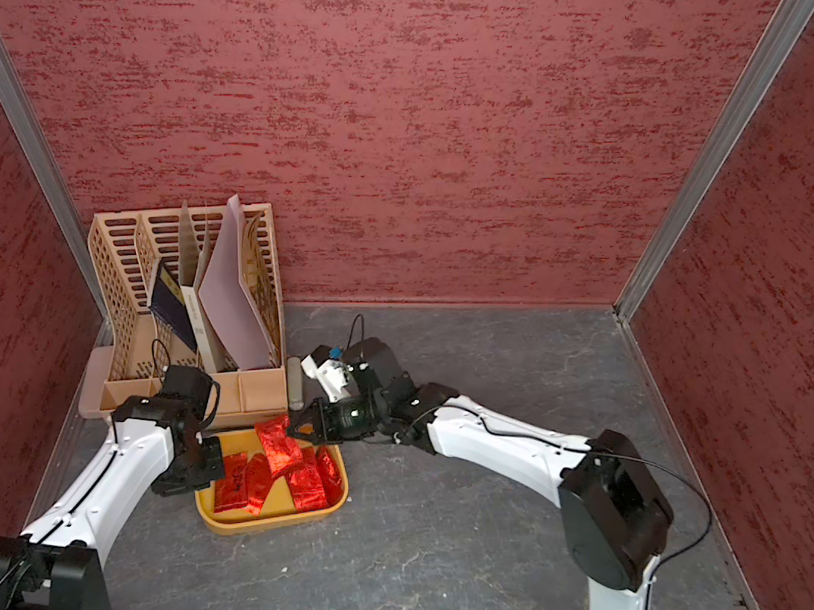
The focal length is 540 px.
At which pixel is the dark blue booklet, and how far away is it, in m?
(167, 294), 0.973 m
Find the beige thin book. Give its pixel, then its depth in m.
(206, 355), 0.954 m
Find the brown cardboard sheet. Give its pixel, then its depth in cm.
(186, 229), 101.9 cm
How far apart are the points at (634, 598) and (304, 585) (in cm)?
48.1
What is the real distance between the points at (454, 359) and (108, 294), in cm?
70.7
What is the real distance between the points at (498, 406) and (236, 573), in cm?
58.0
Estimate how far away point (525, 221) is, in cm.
110.0
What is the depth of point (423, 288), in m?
1.245
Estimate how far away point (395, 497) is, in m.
0.945
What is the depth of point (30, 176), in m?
0.972
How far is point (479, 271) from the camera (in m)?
1.204
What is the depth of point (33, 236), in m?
0.978
